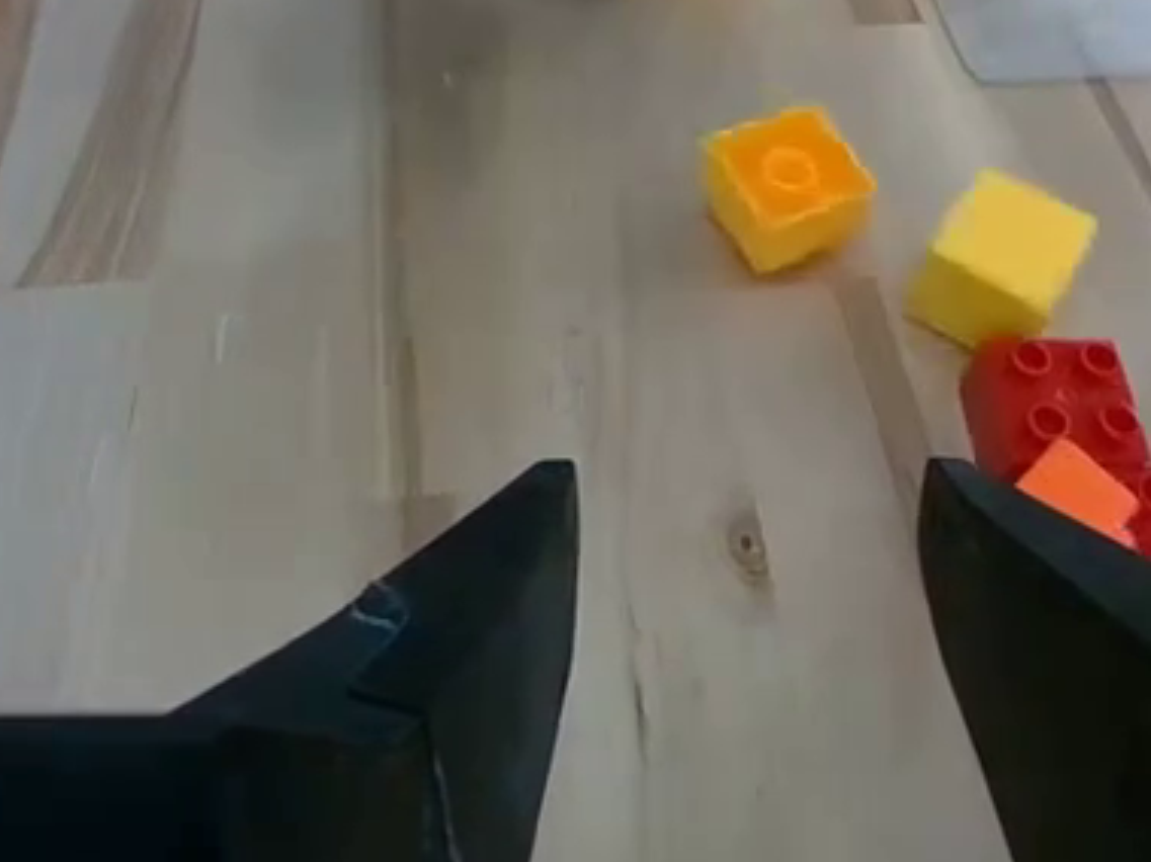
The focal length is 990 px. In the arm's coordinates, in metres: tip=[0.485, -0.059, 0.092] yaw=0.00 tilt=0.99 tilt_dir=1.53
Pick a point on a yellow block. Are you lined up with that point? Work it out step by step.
Yellow block: pixel (788, 183)
Going straight down, the gripper lands at: (698, 745)
Error right in the image ≈ 0.021 m
Error up in the image ≈ 0.125 m
Image right, in the arm's axes = (cos(yaw), sin(yaw)) = (cos(0.00), sin(0.00)) = (1.000, 0.000)
Image up, in the arm's axes = (-sin(yaw), cos(yaw)) = (0.000, 1.000)
Move = error right · image right + error up · image up = 0.021 · (1.000, 0.000) + 0.125 · (0.000, 1.000) = (0.021, 0.125) m
New position = tip + move = (0.485, -0.059) + (0.021, 0.125) = (0.506, 0.066) m
Length of the move = √(0.021² + 0.125²) = 0.127 m
Lined up (within 0.02 m)? 0.127 ≥ 0.02, so no
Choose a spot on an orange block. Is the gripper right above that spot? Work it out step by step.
Orange block: pixel (1064, 481)
Going straight down, the gripper lands at: (698, 745)
Error right in the image ≈ 0.069 m
Error up in the image ≈ 0.042 m
Image right, in the arm's axes = (cos(yaw), sin(yaw)) = (cos(0.00), sin(0.00)) = (1.000, 0.000)
Image up, in the arm's axes = (-sin(yaw), cos(yaw)) = (0.000, 1.000)
Move = error right · image right + error up · image up = 0.069 · (1.000, 0.000) + 0.042 · (0.000, 1.000) = (0.069, 0.042) m
New position = tip + move = (0.485, -0.059) + (0.069, 0.042) = (0.554, -0.017) m
Length of the move = √(0.069² + 0.042²) = 0.081 m
Lined up (within 0.02 m)? 0.081 ≥ 0.02, so no
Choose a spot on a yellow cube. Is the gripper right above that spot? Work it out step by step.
Yellow cube: pixel (991, 283)
Going straight down, the gripper lands at: (698, 745)
Error right in the image ≈ 0.064 m
Error up in the image ≈ 0.092 m
Image right, in the arm's axes = (cos(yaw), sin(yaw)) = (cos(0.00), sin(0.00)) = (1.000, 0.000)
Image up, in the arm's axes = (-sin(yaw), cos(yaw)) = (0.000, 1.000)
Move = error right · image right + error up · image up = 0.064 · (1.000, 0.000) + 0.092 · (0.000, 1.000) = (0.064, 0.092) m
New position = tip + move = (0.485, -0.059) + (0.064, 0.092) = (0.549, 0.033) m
Length of the move = √(0.064² + 0.092²) = 0.112 m
Lined up (within 0.02 m)? 0.112 ≥ 0.02, so no
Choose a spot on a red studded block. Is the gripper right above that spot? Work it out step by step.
Red studded block: pixel (1043, 383)
Going straight down, the gripper lands at: (698, 745)
Error right in the image ≈ 0.074 m
Error up in the image ≈ 0.071 m
Image right, in the arm's axes = (cos(yaw), sin(yaw)) = (cos(0.00), sin(0.00)) = (1.000, 0.000)
Image up, in the arm's axes = (-sin(yaw), cos(yaw)) = (0.000, 1.000)
Move = error right · image right + error up · image up = 0.074 · (1.000, 0.000) + 0.071 · (0.000, 1.000) = (0.074, 0.071) m
New position = tip + move = (0.485, -0.059) + (0.074, 0.071) = (0.559, 0.012) m
Length of the move = √(0.074² + 0.071²) = 0.103 m
Lined up (within 0.02 m)? 0.103 ≥ 0.02, so no
